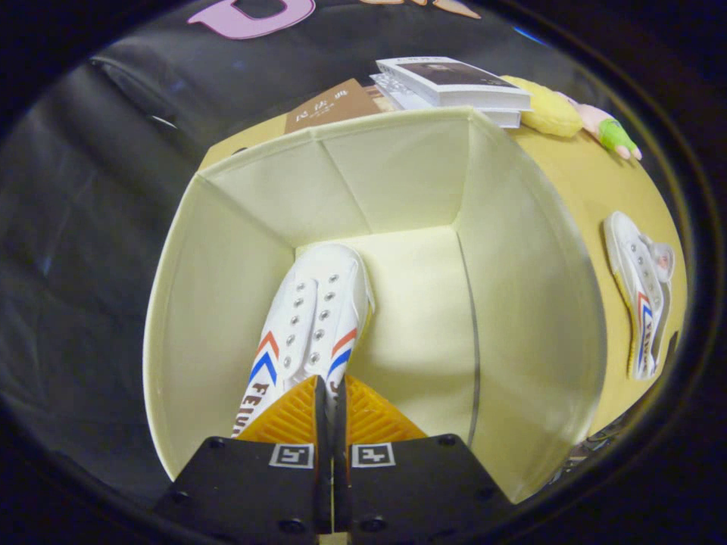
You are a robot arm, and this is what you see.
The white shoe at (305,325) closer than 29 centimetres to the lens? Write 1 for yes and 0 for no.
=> 1
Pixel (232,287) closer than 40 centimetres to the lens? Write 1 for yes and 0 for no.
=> 1
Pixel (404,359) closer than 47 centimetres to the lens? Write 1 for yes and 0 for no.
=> 1
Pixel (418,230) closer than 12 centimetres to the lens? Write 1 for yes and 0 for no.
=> 0
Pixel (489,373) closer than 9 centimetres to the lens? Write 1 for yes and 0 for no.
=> 0
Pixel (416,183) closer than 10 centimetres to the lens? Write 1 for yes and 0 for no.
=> 0
